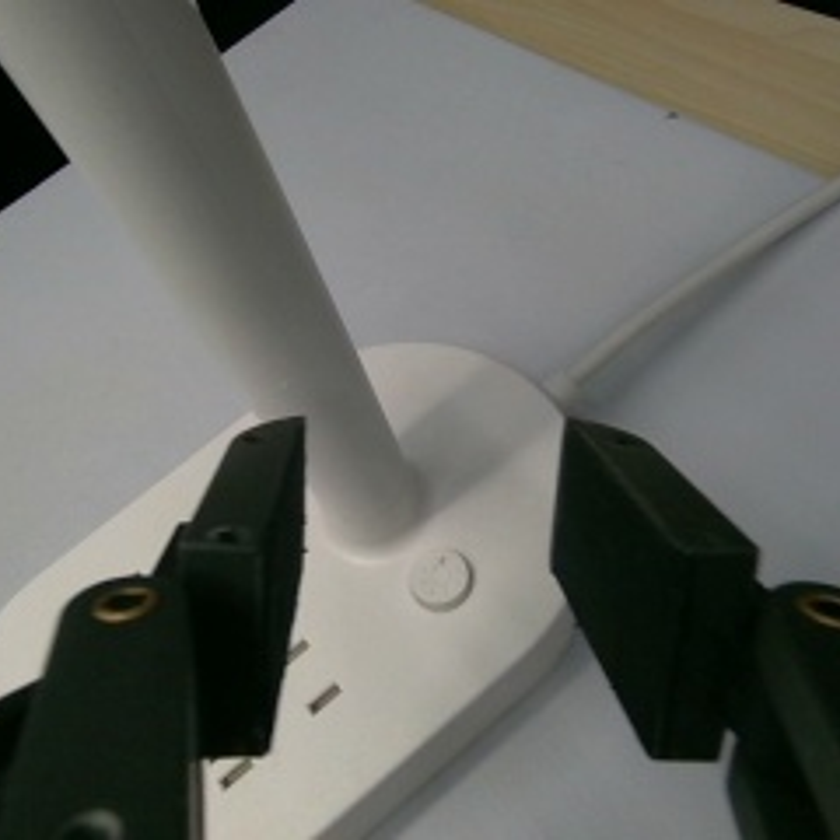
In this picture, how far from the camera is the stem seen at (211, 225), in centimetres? about 9.9 cm
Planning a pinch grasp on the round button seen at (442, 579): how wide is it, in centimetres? about 1.3 cm
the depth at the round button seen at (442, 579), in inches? about 6.7 in
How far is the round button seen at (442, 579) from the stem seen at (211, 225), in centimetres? about 10.2 cm
